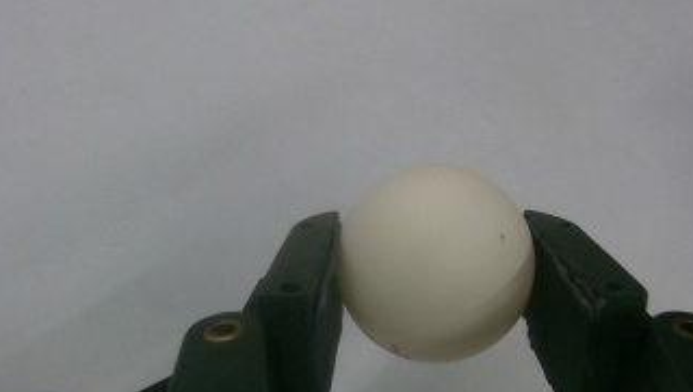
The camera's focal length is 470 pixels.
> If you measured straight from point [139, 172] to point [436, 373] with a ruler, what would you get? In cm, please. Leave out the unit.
15.1
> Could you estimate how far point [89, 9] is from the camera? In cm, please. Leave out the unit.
26.8
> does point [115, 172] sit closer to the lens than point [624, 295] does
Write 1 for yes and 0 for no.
0
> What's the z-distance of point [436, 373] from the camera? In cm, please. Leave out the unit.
17.4
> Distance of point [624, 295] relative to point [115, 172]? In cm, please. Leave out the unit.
20.4
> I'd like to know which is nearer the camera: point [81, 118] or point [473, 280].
point [473, 280]
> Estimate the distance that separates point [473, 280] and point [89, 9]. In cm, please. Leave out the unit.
27.8
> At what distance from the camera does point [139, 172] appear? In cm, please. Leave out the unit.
21.2
